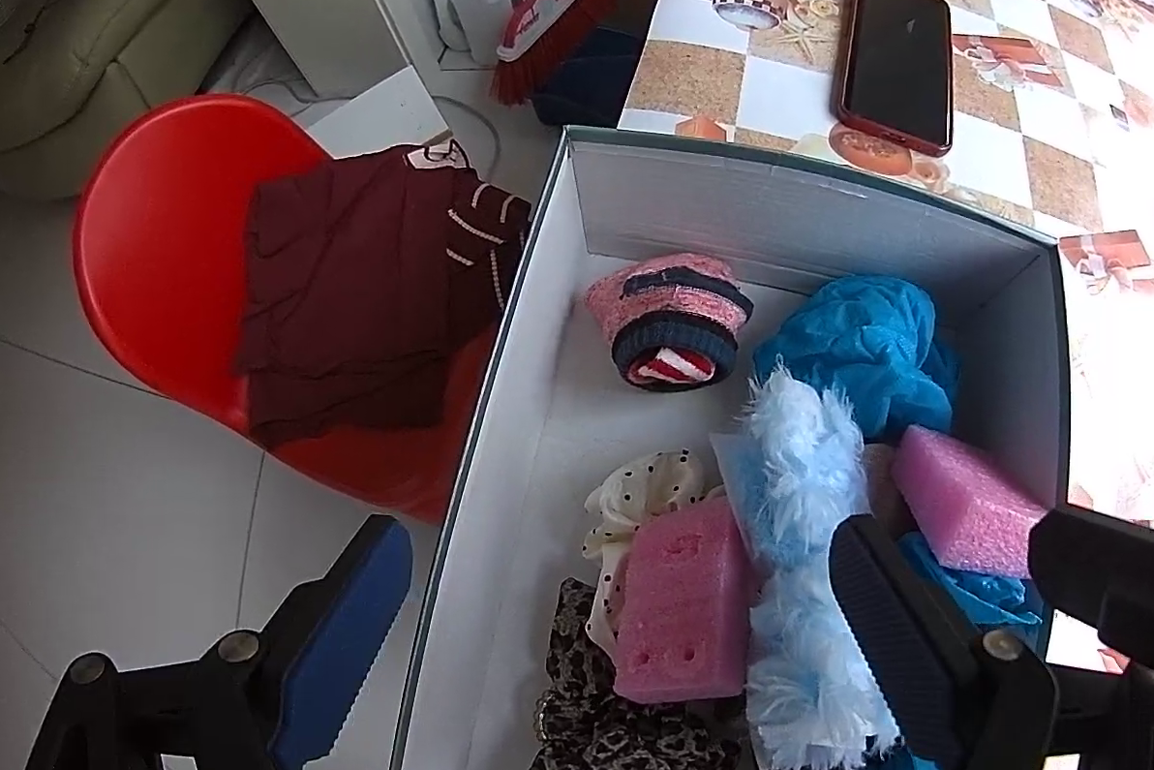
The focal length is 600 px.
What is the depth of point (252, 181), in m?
0.51
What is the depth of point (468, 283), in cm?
55.5
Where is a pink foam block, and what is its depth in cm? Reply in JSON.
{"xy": [963, 508], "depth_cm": 15.7}
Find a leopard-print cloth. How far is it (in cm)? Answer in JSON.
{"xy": [615, 759], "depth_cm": 19.2}
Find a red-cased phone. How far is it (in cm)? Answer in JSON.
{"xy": [895, 62], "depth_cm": 32.0}
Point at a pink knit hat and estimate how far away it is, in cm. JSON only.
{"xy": [673, 323], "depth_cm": 22.8}
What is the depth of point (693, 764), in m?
0.20
